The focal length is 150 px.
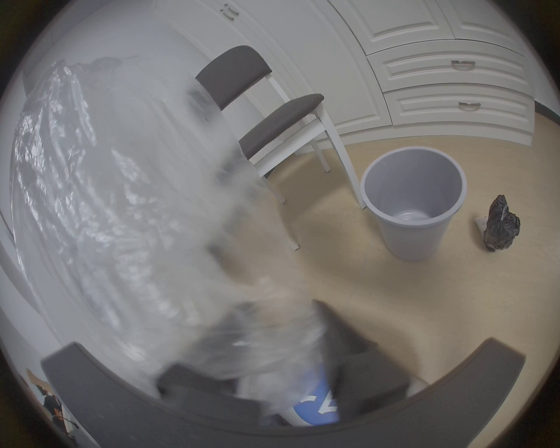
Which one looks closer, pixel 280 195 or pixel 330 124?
pixel 330 124

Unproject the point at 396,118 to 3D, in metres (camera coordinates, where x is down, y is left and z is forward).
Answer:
(-0.517, -0.566, 0.527)

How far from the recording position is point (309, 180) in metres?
0.900

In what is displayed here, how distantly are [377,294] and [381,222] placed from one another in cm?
23.0

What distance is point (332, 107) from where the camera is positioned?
68.1 centimetres

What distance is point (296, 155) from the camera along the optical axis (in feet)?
4.030

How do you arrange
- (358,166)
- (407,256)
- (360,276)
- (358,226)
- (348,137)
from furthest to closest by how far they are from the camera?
(348,137), (358,166), (358,226), (360,276), (407,256)

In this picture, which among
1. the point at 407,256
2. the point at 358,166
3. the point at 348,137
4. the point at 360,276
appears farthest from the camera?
the point at 348,137

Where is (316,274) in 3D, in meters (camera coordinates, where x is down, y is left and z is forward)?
(0.183, -0.131, 0.530)

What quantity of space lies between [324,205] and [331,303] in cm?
43.5

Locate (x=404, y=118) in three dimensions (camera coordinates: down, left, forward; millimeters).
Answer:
(-508, -594, 500)

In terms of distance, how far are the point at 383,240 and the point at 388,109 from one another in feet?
2.083

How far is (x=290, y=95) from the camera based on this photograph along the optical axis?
0.732 meters

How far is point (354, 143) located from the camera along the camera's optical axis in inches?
32.37

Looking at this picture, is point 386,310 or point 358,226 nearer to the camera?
point 386,310

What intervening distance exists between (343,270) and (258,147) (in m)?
0.453

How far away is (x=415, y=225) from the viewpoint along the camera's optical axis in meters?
0.200

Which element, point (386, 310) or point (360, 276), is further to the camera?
point (360, 276)

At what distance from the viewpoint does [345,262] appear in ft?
1.591

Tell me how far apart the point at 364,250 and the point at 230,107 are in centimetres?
126.4

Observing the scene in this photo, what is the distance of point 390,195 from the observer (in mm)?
385

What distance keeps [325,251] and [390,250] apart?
0.232 metres

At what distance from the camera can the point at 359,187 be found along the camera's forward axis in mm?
487
